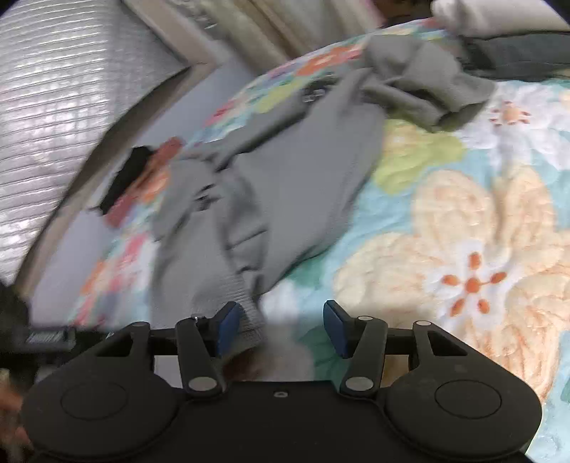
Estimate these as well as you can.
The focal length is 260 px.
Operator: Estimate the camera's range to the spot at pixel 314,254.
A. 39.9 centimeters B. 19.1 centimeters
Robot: B. 19.1 centimeters
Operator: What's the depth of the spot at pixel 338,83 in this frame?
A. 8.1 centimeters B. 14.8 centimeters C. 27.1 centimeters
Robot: C. 27.1 centimeters
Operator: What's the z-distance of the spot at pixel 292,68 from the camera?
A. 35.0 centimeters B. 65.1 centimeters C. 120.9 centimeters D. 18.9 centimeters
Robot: B. 65.1 centimeters
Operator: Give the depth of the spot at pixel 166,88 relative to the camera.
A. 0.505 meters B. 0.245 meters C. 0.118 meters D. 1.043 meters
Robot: D. 1.043 meters
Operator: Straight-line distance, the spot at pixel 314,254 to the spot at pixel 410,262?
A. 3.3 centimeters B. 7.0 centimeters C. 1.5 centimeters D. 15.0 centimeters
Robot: B. 7.0 centimeters
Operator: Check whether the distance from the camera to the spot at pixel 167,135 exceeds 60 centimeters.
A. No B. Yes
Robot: B. Yes
